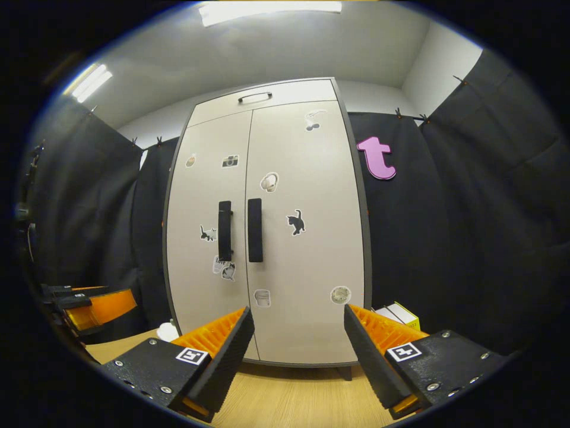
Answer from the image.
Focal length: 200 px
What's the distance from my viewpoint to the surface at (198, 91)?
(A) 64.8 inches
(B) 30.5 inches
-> A
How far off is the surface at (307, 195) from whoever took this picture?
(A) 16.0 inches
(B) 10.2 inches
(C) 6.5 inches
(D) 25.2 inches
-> A
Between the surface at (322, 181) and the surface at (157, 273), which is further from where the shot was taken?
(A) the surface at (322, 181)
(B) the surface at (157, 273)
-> B
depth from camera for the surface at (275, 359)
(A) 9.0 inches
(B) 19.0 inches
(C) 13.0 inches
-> C
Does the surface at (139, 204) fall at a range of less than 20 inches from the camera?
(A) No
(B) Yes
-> A
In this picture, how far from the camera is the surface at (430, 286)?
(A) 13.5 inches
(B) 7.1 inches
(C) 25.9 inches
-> C
